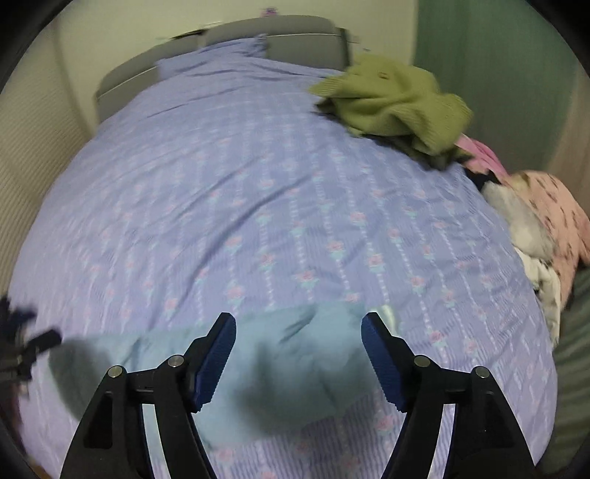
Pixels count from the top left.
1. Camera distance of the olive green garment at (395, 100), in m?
Close to 0.424 metres.
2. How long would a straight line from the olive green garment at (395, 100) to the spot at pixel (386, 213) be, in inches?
They're about 12.7 inches apart.
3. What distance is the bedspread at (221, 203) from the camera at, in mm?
It's 393 millimetres away.
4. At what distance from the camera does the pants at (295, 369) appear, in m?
It's 0.245 metres away.
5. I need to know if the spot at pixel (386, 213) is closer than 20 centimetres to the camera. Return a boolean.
false
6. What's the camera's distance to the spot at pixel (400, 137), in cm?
Somewhere near 47.8 centimetres.
